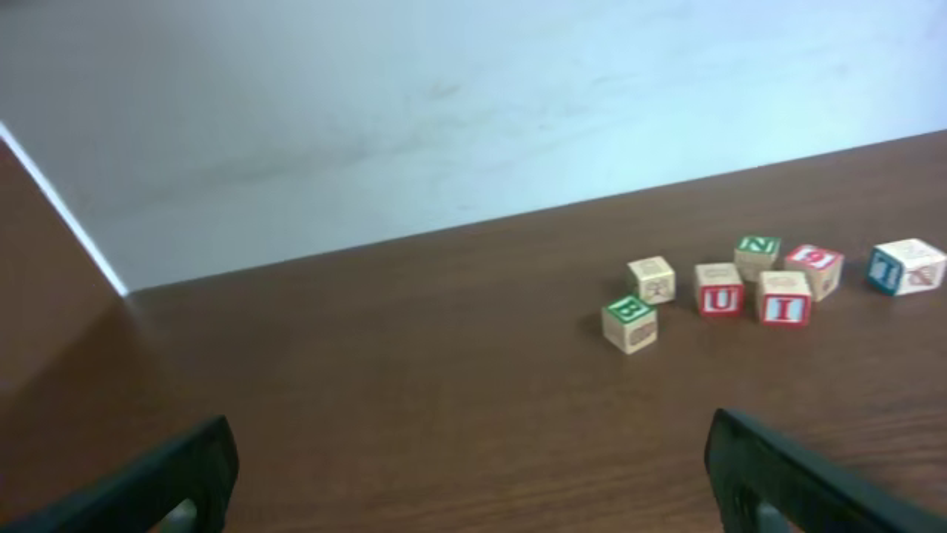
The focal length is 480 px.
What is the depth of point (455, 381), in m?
0.394
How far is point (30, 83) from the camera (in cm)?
54.7
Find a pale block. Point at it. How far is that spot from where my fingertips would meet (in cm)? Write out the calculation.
Where the fingertips would meet: pixel (469, 438), depth ~ 9.5 cm
Pale block: pixel (648, 271), depth ~ 41.3 cm
Ahead = object depth - fingertip depth = 41.3 - 9.5 = 31.8 cm
Right of the fingertips ~ 15.1 cm
Down from the fingertips ~ -3.1 cm
Straight-line distance = sqrt(ahead**2 + right**2 + down**2) = sqrt(31.8**2 + 15.1**2 + (-3.1)**2) = 35.3 cm
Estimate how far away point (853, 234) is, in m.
0.446
